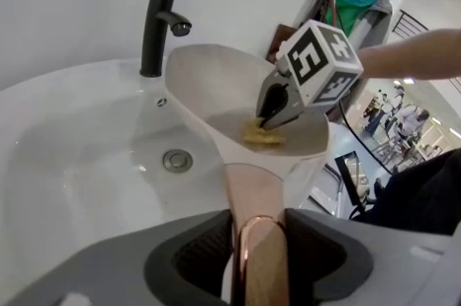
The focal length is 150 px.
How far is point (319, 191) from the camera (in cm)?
96.2
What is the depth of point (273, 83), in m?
0.247
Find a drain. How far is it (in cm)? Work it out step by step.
Pixel: (177, 160)
Edges: (162, 161), (192, 161)
Size in pixels = 192 - 162 = 30 px
Actual size ≈ 6.0 cm
Distance from the camera = focal length × actual size / size in pixels = 150 × 6.0 / 30 = 30.0 cm
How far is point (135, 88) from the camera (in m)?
0.213
